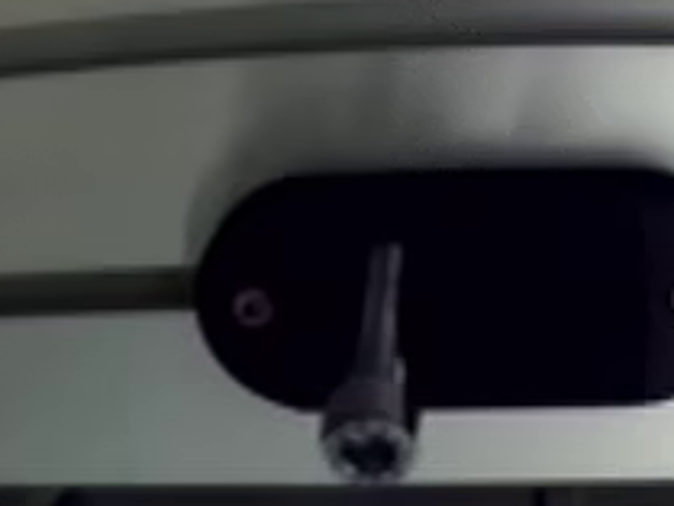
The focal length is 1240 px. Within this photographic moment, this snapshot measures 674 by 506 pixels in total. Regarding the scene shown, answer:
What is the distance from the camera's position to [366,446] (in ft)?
0.633

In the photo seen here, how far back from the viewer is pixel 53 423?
0.854ft

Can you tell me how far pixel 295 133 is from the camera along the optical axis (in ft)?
0.755

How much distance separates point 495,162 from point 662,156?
31 mm

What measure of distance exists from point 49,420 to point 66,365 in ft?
0.047

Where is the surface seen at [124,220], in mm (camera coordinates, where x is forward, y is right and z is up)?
(241, -42, 7)

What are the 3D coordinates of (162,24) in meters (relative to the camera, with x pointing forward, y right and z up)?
(0.231, -0.033, 0.043)

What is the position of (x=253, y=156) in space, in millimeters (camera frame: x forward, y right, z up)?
(233, -16, 18)

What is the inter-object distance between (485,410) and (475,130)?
5.8 centimetres

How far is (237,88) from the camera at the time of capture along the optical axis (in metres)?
0.228

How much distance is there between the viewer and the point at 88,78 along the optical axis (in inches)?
9.10

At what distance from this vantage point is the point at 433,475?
0.253m

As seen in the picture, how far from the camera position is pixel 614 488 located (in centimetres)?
25.4

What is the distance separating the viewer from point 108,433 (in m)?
0.259

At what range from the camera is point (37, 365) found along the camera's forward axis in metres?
0.256

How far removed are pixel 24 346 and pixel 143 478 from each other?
0.038 m
